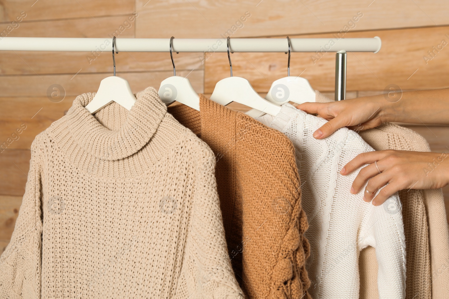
Input: Determine the physical width of the metal support pole. (in centimeters) No need to be exact. Tell me briefly.
Output: Roughly 2 centimeters.
Input: What is the longest dimension of the metal hanger hook @ (228, 54)? (in centimeters) No need to be exact. Tell me briefly.
Output: It comes to about 7 centimeters.
Input: So how far away from us is the metal hanger hook @ (228, 54) in this picture? (in centimeters) No need to be exact. Tell me briefly.
Output: Close to 89 centimeters.
Input: Compare the depth of the metal support pole and the ribbed knit collar @ (125, 132). Which is farther? Tell me briefly.
Output: I'd go with the metal support pole.
